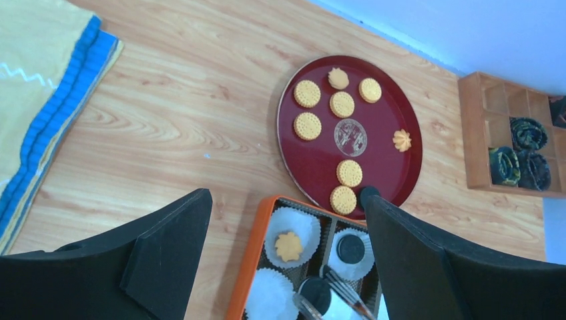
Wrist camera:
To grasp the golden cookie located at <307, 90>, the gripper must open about 1.8 inches.
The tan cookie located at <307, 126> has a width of 1.9 inches.
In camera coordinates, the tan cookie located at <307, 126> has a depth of 19.0 inches.
